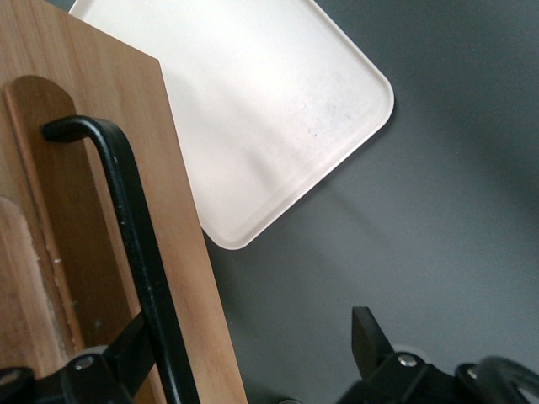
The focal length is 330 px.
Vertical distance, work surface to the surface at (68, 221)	265 mm.
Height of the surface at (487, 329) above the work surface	0 mm.
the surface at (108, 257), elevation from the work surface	250 mm.
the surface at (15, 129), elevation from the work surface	275 mm.
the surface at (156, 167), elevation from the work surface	198 mm.
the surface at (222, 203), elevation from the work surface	0 mm.
